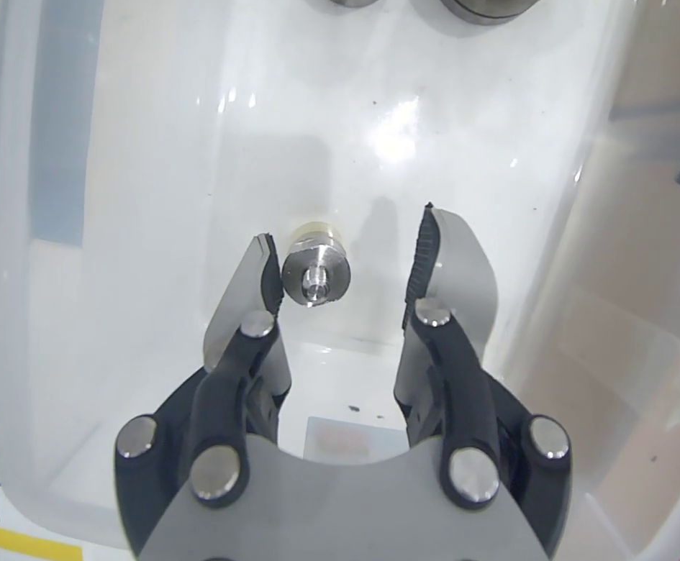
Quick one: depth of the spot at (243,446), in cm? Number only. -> 6.6
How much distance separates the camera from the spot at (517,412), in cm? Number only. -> 7.6
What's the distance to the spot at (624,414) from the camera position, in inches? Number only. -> 4.7
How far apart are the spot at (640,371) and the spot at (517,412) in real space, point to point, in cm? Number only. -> 7.8
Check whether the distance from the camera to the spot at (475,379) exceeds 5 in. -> nope
